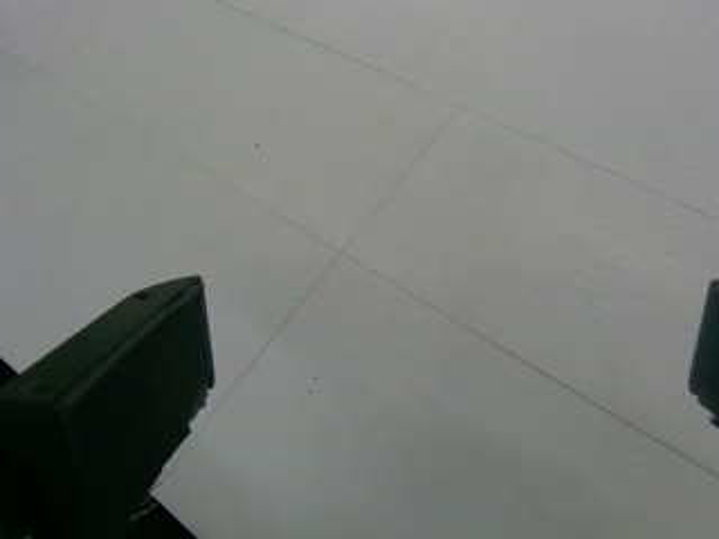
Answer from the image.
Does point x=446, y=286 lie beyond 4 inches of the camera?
yes
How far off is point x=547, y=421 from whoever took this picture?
about 6.4 inches
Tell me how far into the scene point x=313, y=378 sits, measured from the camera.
about 7.2 inches
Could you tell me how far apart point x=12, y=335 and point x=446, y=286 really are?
about 6.9 inches
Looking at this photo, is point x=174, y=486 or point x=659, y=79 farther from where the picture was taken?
point x=659, y=79
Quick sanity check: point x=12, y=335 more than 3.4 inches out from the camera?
yes
